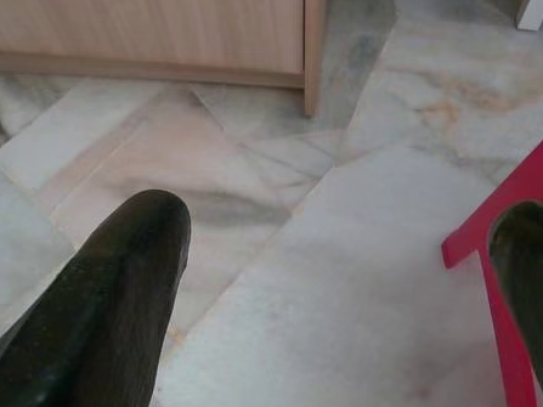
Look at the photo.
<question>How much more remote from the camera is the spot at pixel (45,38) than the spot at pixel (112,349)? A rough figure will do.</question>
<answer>0.64 m.</answer>
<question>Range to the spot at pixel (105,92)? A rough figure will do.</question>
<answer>0.81 m.</answer>
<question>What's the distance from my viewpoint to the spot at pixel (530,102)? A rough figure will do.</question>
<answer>0.77 m.</answer>
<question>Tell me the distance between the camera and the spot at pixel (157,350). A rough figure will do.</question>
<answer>0.09 m.</answer>
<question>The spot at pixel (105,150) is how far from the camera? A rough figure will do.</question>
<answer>0.75 m.</answer>
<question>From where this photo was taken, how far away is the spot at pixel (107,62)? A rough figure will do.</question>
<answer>0.75 m.</answer>
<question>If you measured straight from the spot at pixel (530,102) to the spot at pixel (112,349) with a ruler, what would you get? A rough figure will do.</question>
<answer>0.85 m.</answer>
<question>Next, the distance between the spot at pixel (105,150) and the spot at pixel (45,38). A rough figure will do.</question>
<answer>0.17 m.</answer>
